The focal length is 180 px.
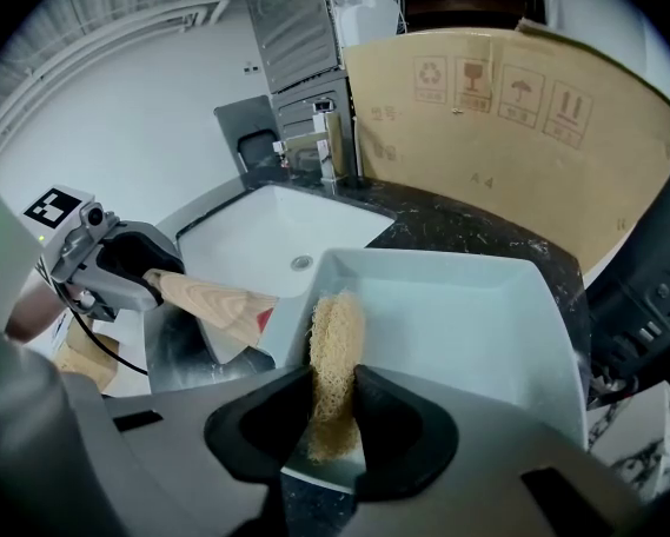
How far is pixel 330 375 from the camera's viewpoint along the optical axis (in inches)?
3.71

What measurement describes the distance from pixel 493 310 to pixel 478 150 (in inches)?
8.98

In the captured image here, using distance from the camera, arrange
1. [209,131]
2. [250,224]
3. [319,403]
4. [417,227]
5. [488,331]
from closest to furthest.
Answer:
1. [319,403]
2. [488,331]
3. [417,227]
4. [250,224]
5. [209,131]

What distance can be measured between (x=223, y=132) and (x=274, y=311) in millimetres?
2382

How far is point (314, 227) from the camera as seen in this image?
0.316 metres

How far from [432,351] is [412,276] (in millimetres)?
68

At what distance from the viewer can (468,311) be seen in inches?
5.27

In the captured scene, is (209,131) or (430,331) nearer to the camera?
(430,331)

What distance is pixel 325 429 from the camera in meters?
0.084

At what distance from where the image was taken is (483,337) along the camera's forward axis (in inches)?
4.63

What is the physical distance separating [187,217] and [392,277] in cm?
59.2

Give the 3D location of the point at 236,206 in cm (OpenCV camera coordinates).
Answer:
(-26.6, -16.9, 43.3)

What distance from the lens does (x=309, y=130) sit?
0.700 m

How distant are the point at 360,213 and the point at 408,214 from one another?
8.0 centimetres

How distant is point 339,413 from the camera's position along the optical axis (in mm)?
87

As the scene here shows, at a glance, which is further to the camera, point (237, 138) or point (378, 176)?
point (237, 138)

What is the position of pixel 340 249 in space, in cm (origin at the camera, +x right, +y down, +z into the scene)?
(0.5, -1.8, 15.9)

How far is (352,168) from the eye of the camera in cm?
40.8

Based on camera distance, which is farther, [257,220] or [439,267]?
[257,220]

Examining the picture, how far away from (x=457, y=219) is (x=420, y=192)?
101mm

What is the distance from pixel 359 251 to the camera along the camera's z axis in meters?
0.156

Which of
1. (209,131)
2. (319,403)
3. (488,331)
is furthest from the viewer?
(209,131)

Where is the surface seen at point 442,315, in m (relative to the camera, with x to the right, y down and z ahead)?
(0.092, 0.039, 0.137)
